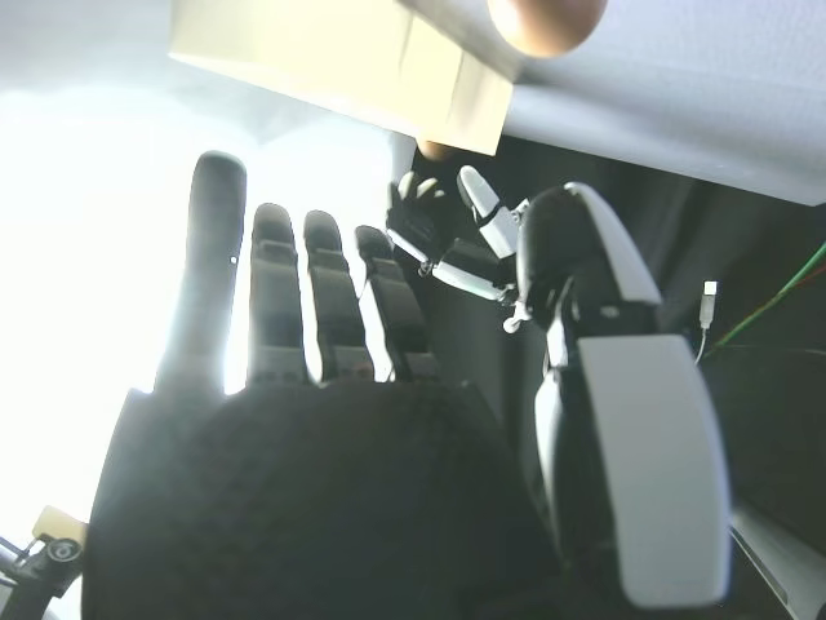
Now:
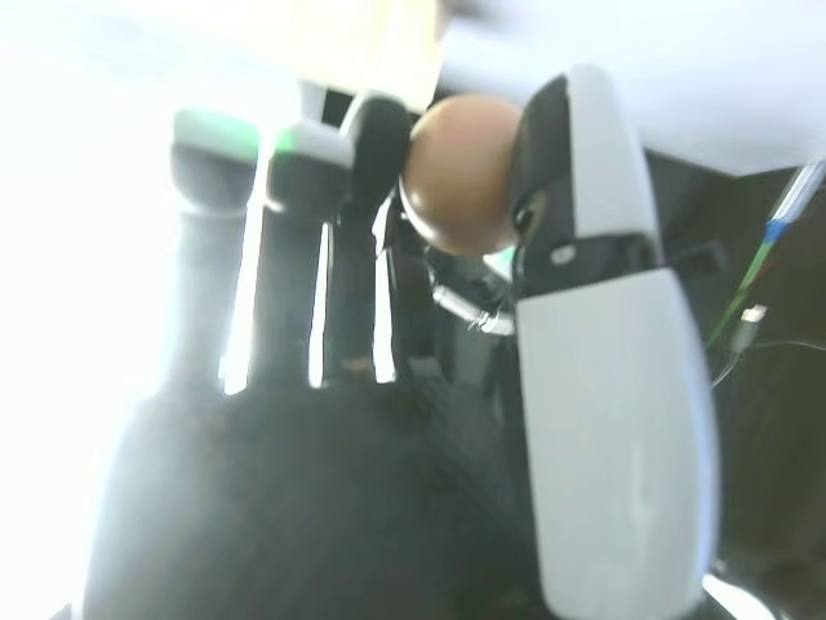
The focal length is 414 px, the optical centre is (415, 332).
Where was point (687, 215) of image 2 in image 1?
[759, 249]
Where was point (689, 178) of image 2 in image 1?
[760, 213]
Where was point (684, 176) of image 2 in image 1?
[754, 211]
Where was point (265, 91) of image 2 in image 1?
[360, 152]
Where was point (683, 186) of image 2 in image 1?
[753, 221]
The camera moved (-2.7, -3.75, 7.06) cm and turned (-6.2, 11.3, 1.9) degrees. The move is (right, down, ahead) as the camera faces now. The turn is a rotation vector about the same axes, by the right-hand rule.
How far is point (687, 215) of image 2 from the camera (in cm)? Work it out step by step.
Same point in image 1: (759, 249)
Lens distortion: too large to triangulate
Estimated depth ≈ 71.8 cm
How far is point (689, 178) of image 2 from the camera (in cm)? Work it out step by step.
Same point in image 1: (760, 213)
Lens distortion: too large to triangulate
Estimated depth ≈ 70.0 cm
